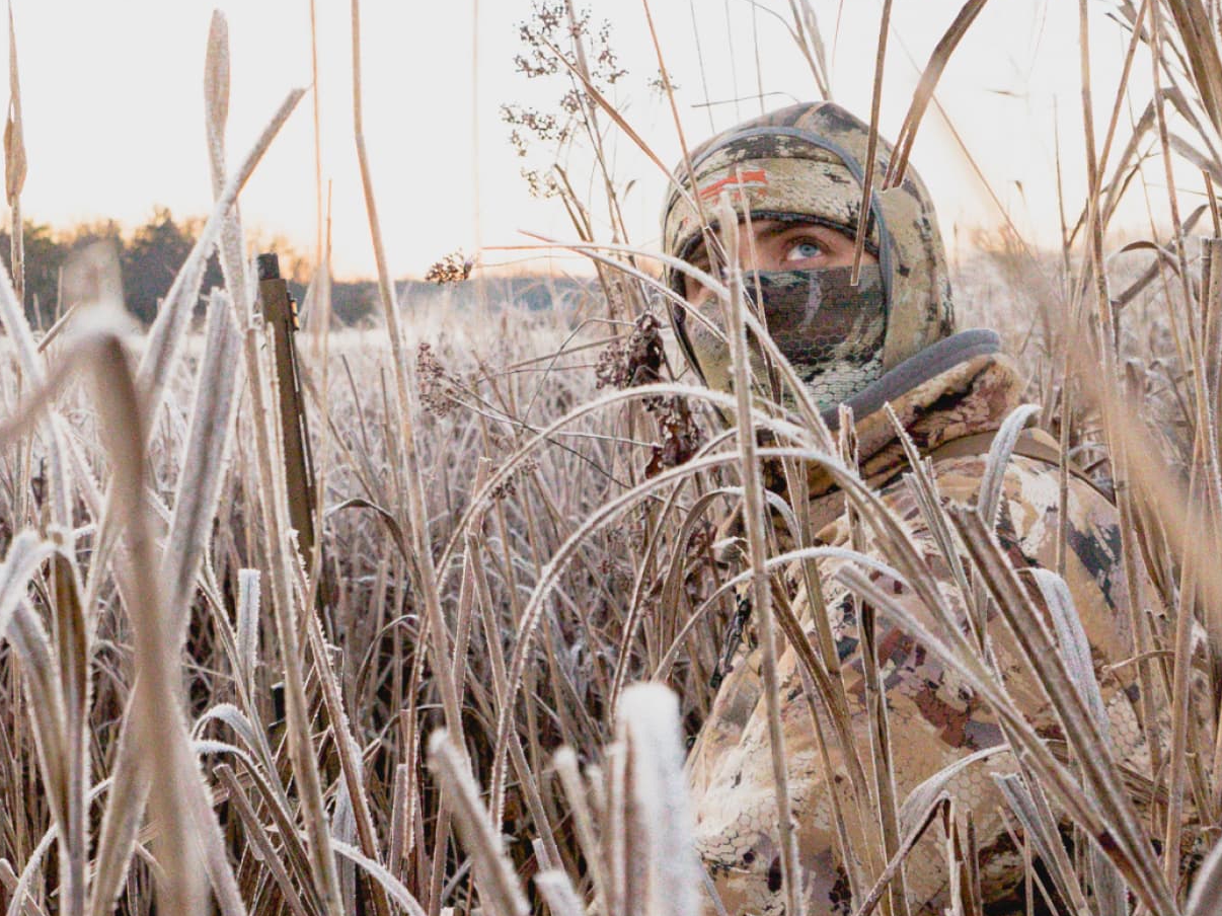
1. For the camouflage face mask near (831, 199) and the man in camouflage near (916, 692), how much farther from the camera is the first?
1.4 feet
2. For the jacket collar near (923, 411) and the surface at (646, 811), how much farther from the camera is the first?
3.4 feet
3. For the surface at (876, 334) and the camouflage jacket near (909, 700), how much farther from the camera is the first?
1.3 feet
